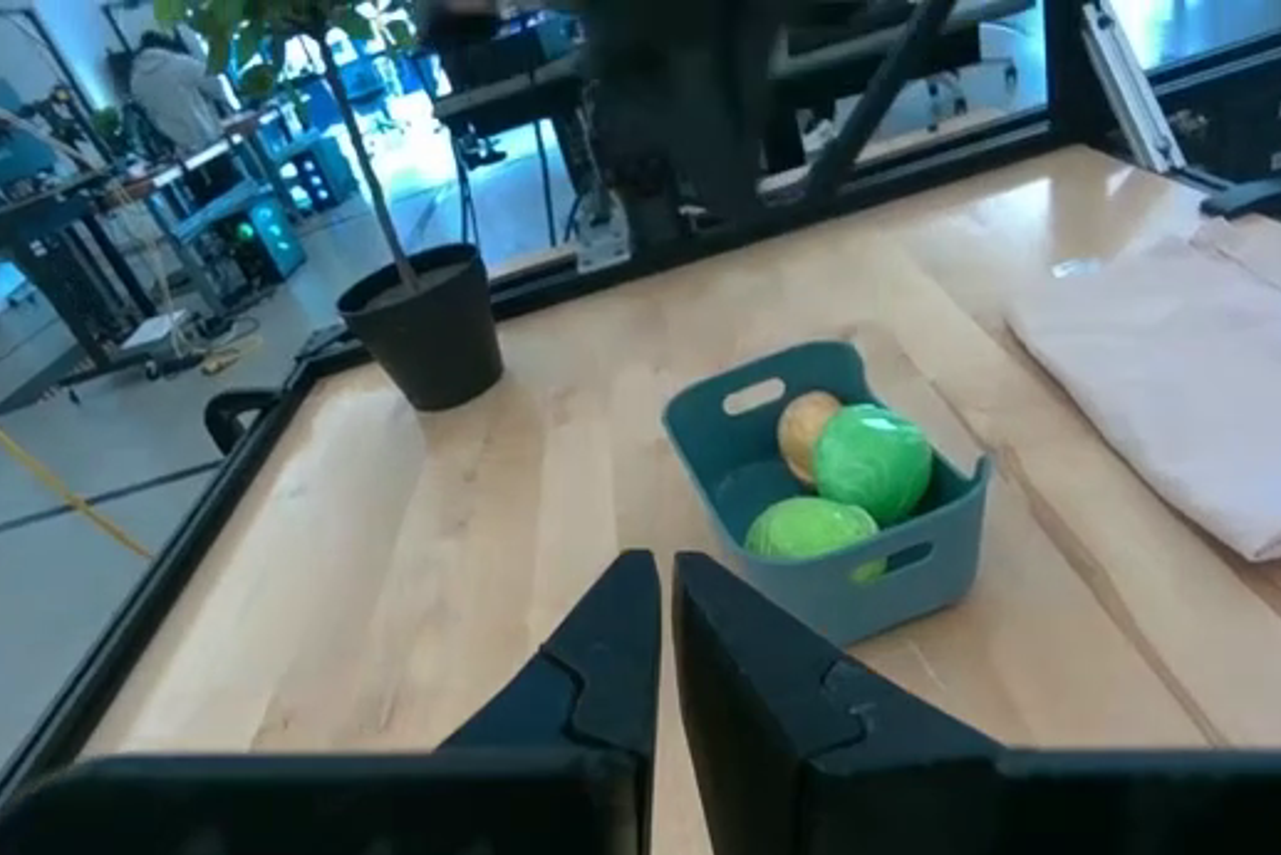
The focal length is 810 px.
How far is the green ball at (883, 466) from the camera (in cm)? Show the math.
Actual size ≈ 4.9 cm
Opposite edges: (822, 436), (926, 488)
Apparent size = sqrt((926 - 822)^2 + (488 - 436)^2) = 116 px
Depth = focal length * actual size / apparent size = 810 * 4.9 / 116 = 34.2 cm
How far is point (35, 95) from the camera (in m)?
3.791
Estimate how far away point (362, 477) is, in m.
0.589
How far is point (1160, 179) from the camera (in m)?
0.581
